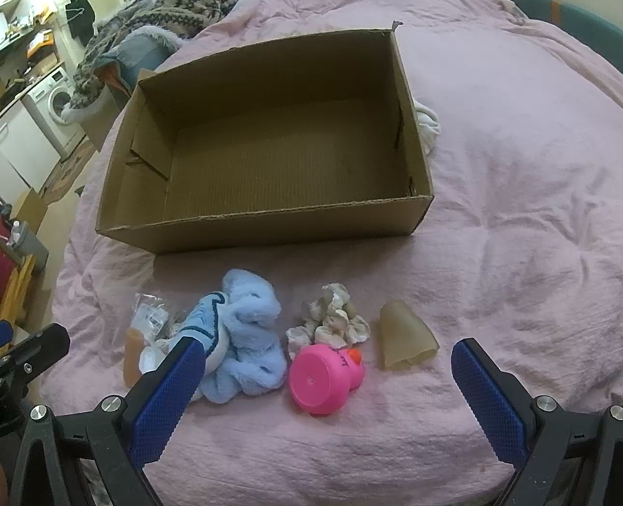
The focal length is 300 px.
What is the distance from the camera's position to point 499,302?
198 millimetres

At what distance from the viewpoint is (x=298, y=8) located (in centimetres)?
106.6

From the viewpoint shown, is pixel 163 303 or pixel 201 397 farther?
pixel 163 303

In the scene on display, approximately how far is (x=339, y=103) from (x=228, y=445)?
352mm

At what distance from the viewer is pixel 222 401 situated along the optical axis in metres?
0.18

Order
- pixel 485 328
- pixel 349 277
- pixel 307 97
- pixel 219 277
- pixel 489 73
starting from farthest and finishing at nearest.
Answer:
pixel 489 73
pixel 307 97
pixel 219 277
pixel 349 277
pixel 485 328

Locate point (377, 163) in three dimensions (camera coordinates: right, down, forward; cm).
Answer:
(6.7, -9.2, 29.4)

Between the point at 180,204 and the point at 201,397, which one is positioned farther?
the point at 180,204

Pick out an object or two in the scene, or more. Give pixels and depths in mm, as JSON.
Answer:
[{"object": "white cloth", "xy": [429, 126], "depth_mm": 305}, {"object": "cardboard box", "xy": [278, 220], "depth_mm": 211}, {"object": "blue plush", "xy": [244, 337], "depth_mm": 186}]

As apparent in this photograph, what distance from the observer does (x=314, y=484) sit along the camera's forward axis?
14.0 centimetres

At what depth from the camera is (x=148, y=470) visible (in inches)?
5.95

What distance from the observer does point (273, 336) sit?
0.662 feet

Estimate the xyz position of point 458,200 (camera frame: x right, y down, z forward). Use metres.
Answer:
(0.151, -0.055, 0.278)

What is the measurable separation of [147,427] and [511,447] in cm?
9.8

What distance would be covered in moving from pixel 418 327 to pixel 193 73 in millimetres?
322

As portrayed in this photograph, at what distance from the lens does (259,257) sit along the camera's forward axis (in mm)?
273

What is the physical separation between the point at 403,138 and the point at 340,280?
0.13 metres

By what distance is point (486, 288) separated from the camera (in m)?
0.20
